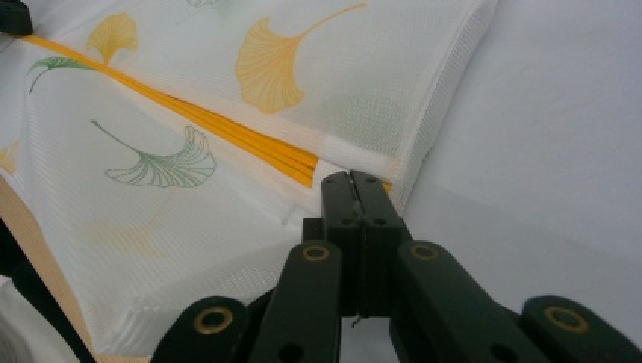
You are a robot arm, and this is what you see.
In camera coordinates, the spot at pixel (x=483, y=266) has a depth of 91 millimetres.
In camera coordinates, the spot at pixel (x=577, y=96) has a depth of 96 millimetres.
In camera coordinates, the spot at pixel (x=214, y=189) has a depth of 130 millimetres.
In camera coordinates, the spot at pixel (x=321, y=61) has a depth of 125 millimetres.
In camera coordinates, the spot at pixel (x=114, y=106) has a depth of 185 millimetres.
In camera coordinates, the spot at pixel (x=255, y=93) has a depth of 139 millimetres.
